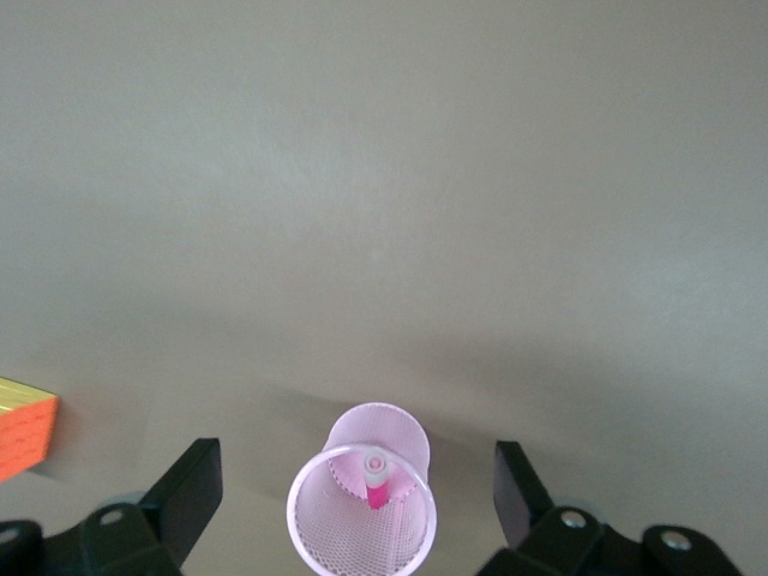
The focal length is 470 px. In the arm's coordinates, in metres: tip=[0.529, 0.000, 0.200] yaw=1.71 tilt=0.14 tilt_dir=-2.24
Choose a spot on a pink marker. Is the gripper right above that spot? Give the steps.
Pink marker: at (377, 467)
Going straight down, the gripper lands at: (400, 375)
Gap right in the picture ≈ -0.008 m
Gap up in the picture ≈ -0.042 m
Picture right, in the arm's axes = (cos(yaw), sin(yaw)) = (cos(1.71), sin(1.71)) = (-0.139, 0.990)
Picture up, in the arm's axes = (-sin(yaw), cos(yaw)) = (-0.990, -0.139)
Move = gap right × picture right + gap up × picture up = -0.008 × (-0.139, 0.990) + (-0.042) × (-0.990, -0.139) = (0.043, -0.002) m
New position = tip + move = (0.529, 0.000) + (0.043, -0.002) = (0.572, -0.002) m
Length of the move = √(0.043² + (-0.002)²) = 0.043 m
Lined up (within 0.02 m)? 0.043 ≥ 0.02, so no
